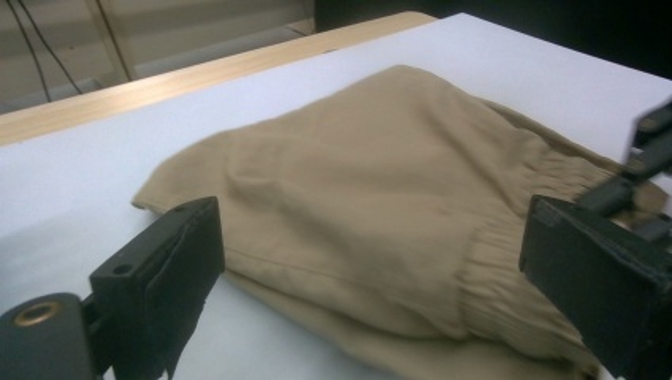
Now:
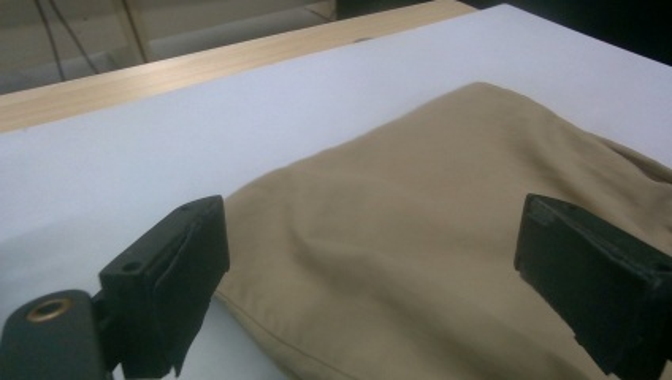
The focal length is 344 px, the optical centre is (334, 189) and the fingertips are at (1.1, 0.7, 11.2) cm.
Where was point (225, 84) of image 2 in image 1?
[202, 94]
